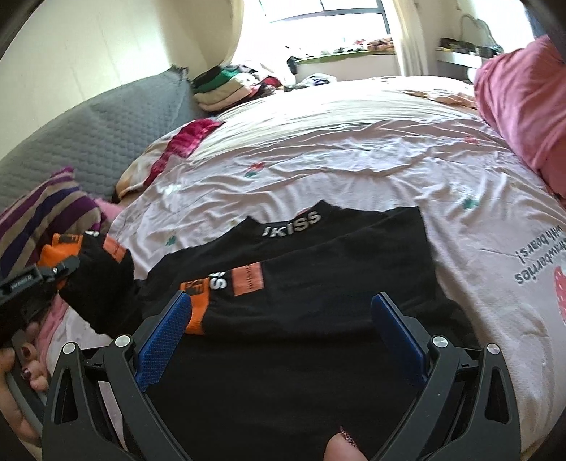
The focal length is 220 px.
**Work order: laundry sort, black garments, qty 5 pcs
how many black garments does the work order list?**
5 pcs

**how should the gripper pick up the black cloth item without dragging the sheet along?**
pinch one edge, lift gently

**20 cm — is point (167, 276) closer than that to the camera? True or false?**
False

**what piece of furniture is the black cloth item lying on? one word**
bed

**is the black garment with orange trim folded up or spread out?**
spread out

